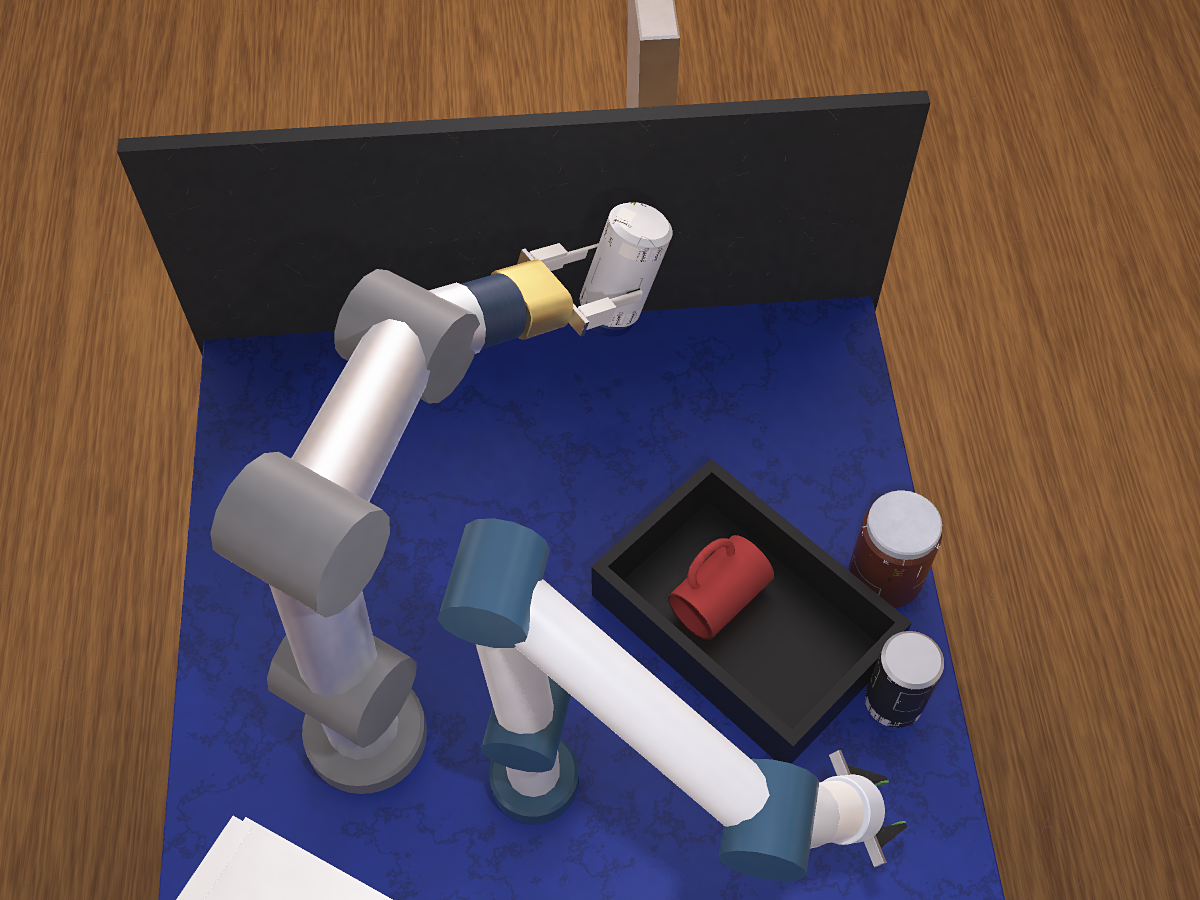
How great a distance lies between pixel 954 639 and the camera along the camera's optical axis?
2.412m

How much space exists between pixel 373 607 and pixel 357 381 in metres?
0.427

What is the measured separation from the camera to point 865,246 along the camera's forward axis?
5.973 feet

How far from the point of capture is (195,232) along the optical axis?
5.577 feet

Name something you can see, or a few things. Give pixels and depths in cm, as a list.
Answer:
- jar (626, 261): 157.9 cm
- can (903, 679): 149.8 cm

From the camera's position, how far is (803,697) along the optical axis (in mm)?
1614

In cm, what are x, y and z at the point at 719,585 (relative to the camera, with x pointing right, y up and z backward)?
(13.4, -15.2, -161.2)

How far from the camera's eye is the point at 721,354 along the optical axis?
1.864m

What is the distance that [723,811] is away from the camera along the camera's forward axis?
1.178 meters

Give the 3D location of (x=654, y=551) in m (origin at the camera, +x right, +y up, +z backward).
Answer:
(0.065, -0.121, -1.711)

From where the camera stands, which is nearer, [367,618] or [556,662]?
[556,662]

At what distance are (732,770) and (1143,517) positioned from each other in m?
1.609

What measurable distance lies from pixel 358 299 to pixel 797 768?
62.7cm

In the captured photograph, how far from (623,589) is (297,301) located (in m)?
0.580

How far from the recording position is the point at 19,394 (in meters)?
2.678

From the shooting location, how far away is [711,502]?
5.707 ft

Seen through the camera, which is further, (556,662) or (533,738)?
(533,738)

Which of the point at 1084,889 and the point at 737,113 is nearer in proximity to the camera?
the point at 737,113
